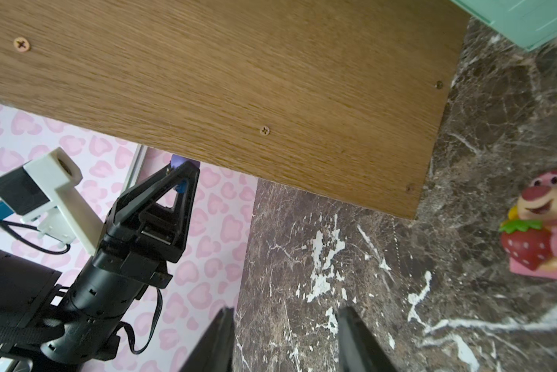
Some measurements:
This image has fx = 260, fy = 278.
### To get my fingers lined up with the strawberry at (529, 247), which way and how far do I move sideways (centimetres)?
12.4 to the right

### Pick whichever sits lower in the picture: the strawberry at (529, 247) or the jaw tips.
the jaw tips

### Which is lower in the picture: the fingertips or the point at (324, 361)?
the point at (324, 361)

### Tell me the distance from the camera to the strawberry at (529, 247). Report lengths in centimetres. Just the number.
13.0

